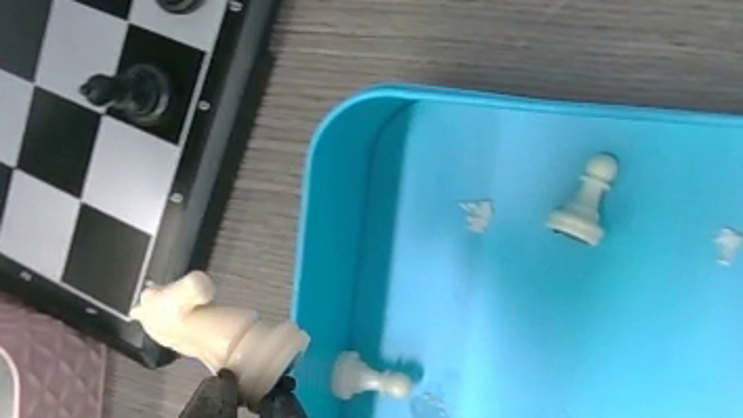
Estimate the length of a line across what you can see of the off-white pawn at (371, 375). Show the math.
Physical span ≈ 2.3 cm
Edges: (332, 375), (408, 375)
Apparent span = 408 - 332 = 76 px
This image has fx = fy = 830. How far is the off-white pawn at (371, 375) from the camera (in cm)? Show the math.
Depth = focal length * physical span / apparent span = 830 * 2.3 / 76 = 25.1 cm
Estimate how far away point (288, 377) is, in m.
0.144
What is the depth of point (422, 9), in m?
0.245
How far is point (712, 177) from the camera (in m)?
0.218
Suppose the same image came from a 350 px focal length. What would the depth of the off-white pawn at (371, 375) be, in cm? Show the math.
Depth = focal length * physical span / apparent span = 350 * 2.3 / 76 = 10.6 cm
